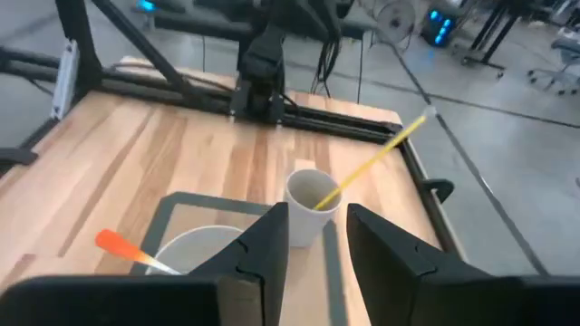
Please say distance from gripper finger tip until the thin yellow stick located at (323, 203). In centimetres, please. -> 32.9
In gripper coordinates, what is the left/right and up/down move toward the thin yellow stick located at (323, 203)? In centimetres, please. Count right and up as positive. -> 3.6, -14.9
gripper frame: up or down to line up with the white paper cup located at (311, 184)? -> down
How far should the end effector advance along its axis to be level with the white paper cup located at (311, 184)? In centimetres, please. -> 31.2
